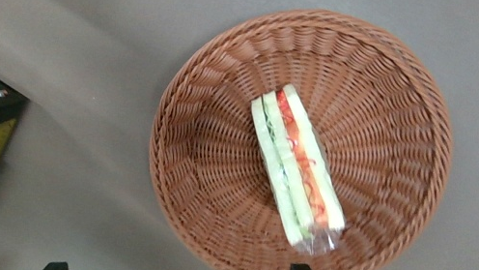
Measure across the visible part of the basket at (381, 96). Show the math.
Actual size ≈ 29.2 cm
Edges: (149, 156), (451, 142)
Size in pixels = √((451 − 149)² + (156 − 142)²) = 302 px
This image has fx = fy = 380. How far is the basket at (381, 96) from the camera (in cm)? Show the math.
Distance = focal length × actual size / size in pixels = 380 × 29.2 / 302 = 36.7 cm
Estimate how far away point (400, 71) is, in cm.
34.0
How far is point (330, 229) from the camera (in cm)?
30.7
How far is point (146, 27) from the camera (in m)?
0.398
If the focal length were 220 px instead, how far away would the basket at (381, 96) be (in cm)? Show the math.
Distance = focal length × actual size / size in pixels = 220 × 29.2 / 302 = 21.3 cm
